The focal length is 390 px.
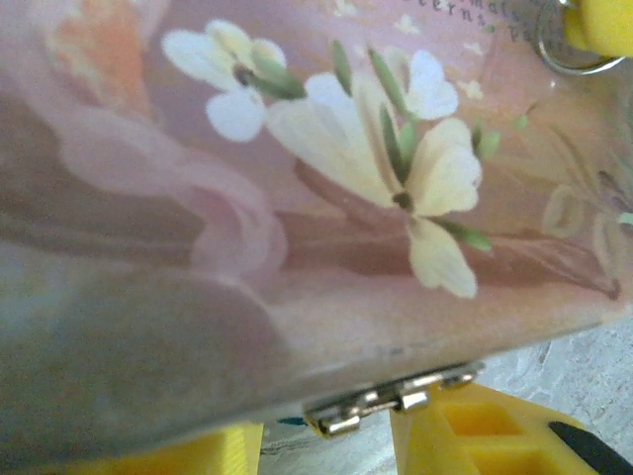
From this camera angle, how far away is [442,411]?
0.221 feet

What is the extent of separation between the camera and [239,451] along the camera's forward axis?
68mm

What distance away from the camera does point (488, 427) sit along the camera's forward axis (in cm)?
7.1

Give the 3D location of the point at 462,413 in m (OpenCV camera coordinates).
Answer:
(0.026, 0.032, 0.070)

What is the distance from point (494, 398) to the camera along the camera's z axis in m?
0.07

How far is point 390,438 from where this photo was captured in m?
0.12

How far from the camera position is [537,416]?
6.5cm

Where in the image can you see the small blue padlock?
(298, 421)

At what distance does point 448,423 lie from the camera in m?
0.06

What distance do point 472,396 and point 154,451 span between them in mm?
55

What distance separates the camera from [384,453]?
120mm

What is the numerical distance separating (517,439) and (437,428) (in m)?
0.01

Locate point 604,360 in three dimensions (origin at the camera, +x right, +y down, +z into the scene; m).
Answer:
(0.136, 0.059, 0.184)

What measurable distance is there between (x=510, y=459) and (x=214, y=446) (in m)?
0.04
